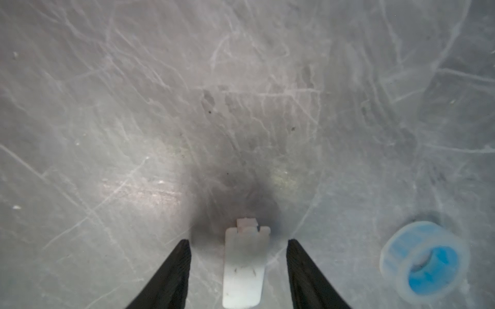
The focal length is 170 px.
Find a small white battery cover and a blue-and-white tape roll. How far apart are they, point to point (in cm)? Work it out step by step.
Small white battery cover: pixel (245, 264), depth ≈ 10.3 cm
Blue-and-white tape roll: pixel (423, 262), depth ≈ 12.2 cm
Offset across the image ≈ 12.6 cm
Depth offset = 12.2 − 10.3 = 1.9 cm
Total distance = √(offset across the image² + depth offset²) = √(12.6² + 1.9²) = 12.7 cm
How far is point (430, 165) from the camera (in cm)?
10.7
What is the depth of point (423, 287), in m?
0.117
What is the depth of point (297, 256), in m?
0.083
